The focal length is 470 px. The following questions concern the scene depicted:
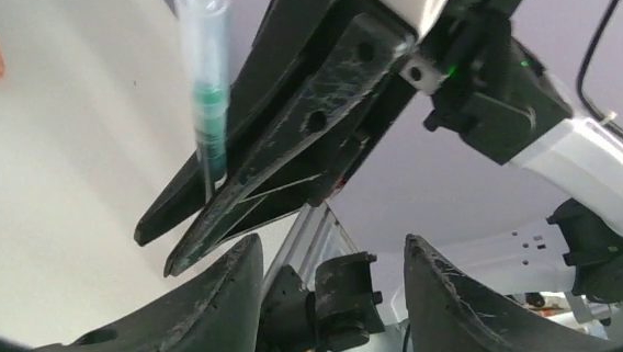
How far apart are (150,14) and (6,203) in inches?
14.14

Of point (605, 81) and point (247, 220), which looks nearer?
point (247, 220)

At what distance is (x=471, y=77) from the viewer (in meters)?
0.267

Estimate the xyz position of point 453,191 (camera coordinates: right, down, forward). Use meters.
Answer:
(0.238, 0.026, 0.775)

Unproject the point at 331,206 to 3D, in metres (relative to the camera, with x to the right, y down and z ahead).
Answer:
(0.038, 0.055, 0.836)

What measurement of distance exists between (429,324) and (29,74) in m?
0.458

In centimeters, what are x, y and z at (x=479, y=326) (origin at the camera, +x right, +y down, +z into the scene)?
(2.7, 2.4, 7.4)

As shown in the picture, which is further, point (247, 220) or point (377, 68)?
point (247, 220)

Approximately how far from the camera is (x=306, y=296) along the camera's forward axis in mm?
525

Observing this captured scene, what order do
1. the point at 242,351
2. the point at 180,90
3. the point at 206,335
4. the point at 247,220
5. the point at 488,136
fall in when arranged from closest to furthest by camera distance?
1. the point at 206,335
2. the point at 242,351
3. the point at 247,220
4. the point at 488,136
5. the point at 180,90

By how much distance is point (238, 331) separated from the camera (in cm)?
10.6

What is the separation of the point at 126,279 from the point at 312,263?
325mm

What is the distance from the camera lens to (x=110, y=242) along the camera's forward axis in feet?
1.412

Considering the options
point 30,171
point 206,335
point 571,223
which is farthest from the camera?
point 571,223

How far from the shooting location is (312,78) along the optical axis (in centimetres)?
18.4

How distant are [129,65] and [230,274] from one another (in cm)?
51.6

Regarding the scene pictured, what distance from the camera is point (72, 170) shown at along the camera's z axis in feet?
1.420

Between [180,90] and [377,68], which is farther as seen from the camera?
[180,90]

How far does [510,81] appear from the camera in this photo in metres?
0.272

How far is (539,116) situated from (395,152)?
0.477m

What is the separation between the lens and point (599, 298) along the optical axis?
0.424m

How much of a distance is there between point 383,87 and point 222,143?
79 millimetres

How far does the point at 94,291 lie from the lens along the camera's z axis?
1.303ft
